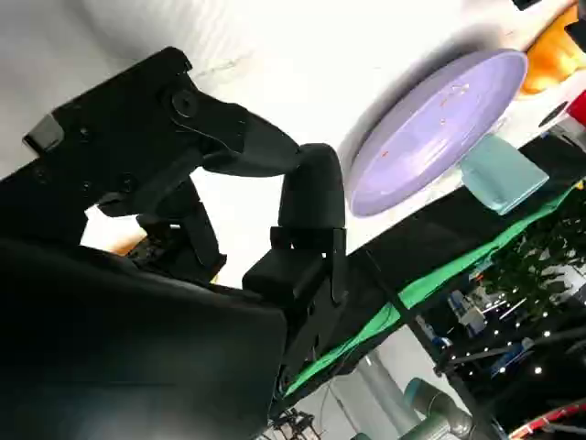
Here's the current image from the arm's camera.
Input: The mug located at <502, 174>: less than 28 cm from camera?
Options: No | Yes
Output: No
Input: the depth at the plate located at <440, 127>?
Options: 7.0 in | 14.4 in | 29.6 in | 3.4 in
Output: 14.4 in
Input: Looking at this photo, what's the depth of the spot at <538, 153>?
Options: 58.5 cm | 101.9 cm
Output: 101.9 cm
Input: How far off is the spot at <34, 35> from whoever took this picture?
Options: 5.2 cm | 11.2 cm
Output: 11.2 cm
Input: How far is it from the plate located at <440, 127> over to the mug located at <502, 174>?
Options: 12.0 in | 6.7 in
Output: 6.7 in
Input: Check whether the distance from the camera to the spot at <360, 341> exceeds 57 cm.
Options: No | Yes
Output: Yes
